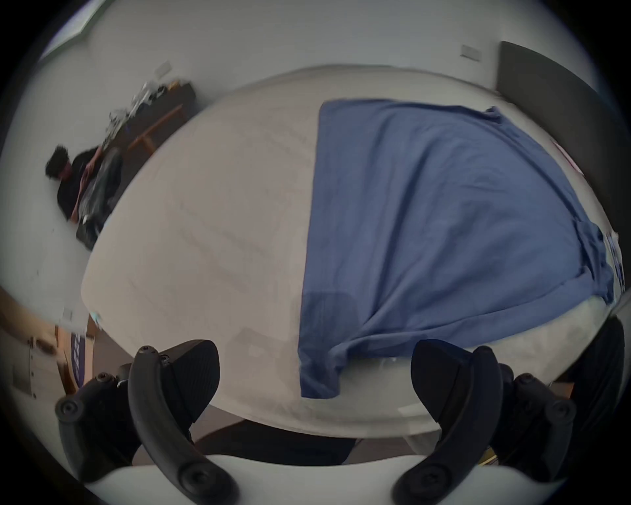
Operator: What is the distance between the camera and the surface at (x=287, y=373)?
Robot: Roughly 12.8 cm.
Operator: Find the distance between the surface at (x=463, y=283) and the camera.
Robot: Looks like 13.4 cm.
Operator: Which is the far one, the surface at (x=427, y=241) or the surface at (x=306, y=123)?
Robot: I'd go with the surface at (x=306, y=123).
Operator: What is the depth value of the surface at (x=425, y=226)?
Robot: Its depth is about 16.2 cm.
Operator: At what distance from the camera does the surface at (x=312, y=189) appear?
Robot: Somewhere near 20.8 cm.
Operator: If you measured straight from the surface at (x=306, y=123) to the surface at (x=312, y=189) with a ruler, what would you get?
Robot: 20.7 cm
